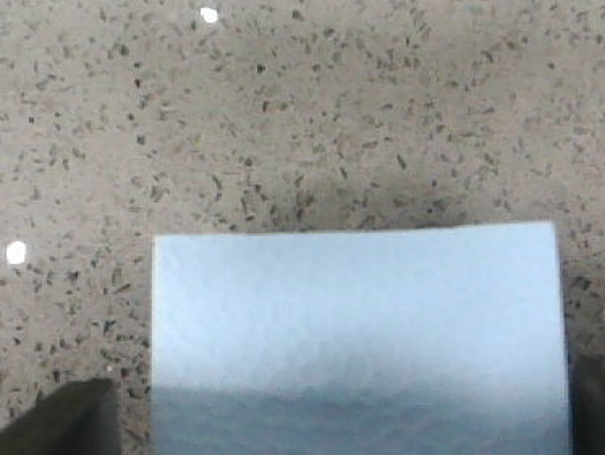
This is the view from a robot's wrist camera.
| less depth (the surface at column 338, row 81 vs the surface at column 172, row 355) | the surface at column 172, row 355 |
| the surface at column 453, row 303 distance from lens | 11.3 centimeters |
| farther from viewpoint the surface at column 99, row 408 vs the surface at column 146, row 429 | the surface at column 146, row 429 |
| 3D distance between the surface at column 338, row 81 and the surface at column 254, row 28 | 2.4 centimeters |
